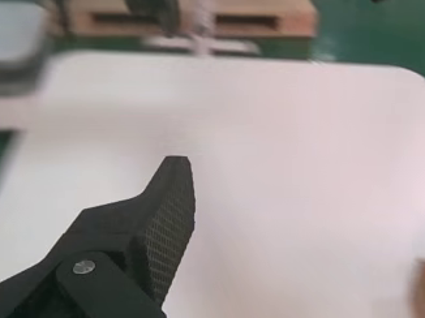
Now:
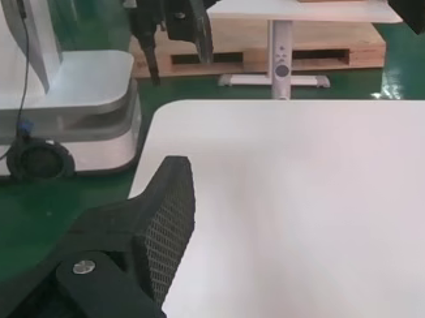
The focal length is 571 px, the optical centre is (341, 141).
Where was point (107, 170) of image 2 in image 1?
[13, 128]
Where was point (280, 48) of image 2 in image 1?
[202, 9]
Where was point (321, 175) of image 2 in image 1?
[226, 133]
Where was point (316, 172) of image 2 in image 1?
[221, 131]
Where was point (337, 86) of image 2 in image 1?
[265, 54]
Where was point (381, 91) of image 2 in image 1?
[309, 60]
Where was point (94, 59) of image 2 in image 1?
[2, 11]
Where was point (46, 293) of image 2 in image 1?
on the gripper
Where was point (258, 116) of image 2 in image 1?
[166, 72]
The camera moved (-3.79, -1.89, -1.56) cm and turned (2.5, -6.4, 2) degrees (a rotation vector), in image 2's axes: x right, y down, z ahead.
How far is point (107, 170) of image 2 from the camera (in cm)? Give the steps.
Same point in image 1: (13, 128)
Lens distortion: small
Without the rotation = (13, 128) rotated by (-2.5, 6.4, -2) degrees = (93, 163)
Shift in x = 93 − 107 = -14 px
Pixels from centre = 93 − 341 = -248 px
Depth = (focal length × move right − pixels from centre × move ahead) ÷ shift = (571 × (-3.79) − (-248) × (-1.56)) ÷ (-14) = (-2164.09 − 386.88) ÷ (-14) = -2550.97 ÷ (-14) = 182.2 cm
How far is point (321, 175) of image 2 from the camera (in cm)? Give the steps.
Same point in image 1: (226, 133)
Lens distortion: small
Without the rotation = (226, 133) rotated by (-2.5, 6.4, -2) degrees = (291, 161)
Shift in x = 291 − 321 = -30 px
Pixels from centre = 291 − 341 = -50 px
Depth = (focal length × move right − pixels from centre × move ahead) ÷ shift = (571 × (-3.79) − (-50) × (-1.56)) ÷ (-30) = (-2164.09 − 78) ÷ (-30) = -2242.09 ÷ (-30) = 74.7 cm
